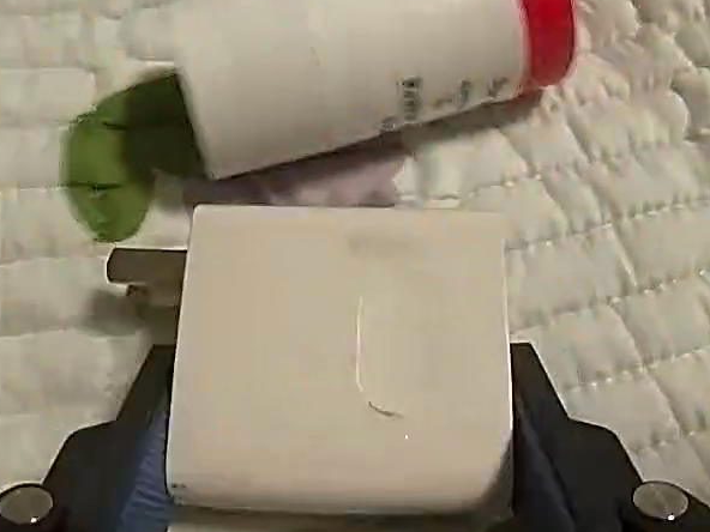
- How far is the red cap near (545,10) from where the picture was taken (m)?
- Around 0.135 m.
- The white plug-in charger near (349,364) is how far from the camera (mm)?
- Around 105 mm.
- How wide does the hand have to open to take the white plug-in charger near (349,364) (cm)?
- Around 4.9 cm.
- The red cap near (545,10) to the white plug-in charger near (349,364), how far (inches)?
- Around 3.0 in.
